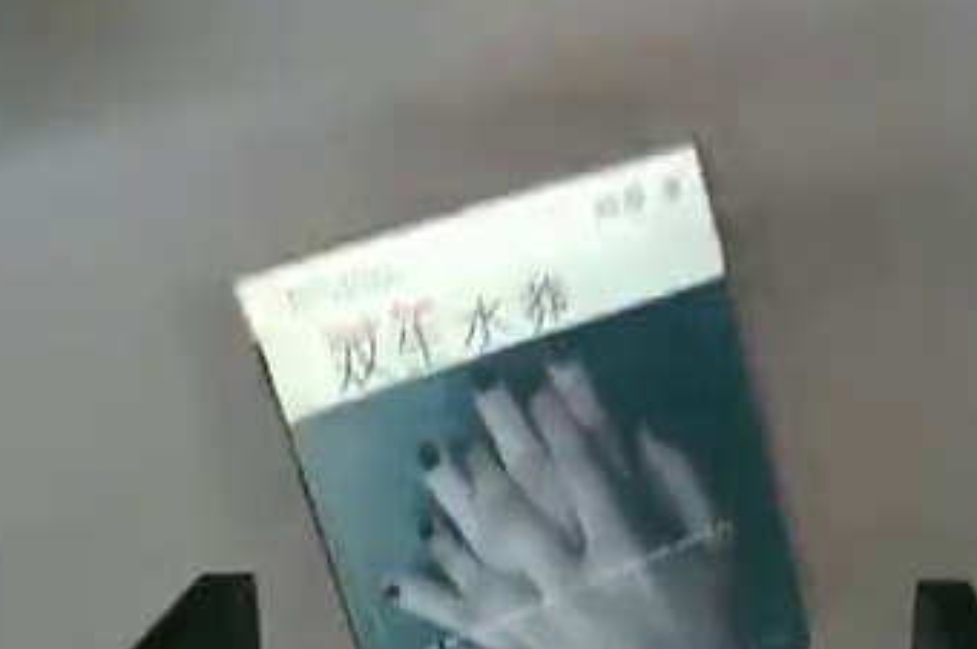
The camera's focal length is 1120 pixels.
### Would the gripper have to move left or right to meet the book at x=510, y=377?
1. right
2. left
2

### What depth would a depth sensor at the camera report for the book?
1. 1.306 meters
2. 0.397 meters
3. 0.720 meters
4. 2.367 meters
2

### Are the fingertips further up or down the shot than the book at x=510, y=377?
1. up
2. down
2

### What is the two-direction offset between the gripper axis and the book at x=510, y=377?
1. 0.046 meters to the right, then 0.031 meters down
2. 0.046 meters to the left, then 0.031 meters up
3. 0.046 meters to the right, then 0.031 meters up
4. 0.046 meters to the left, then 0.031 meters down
4

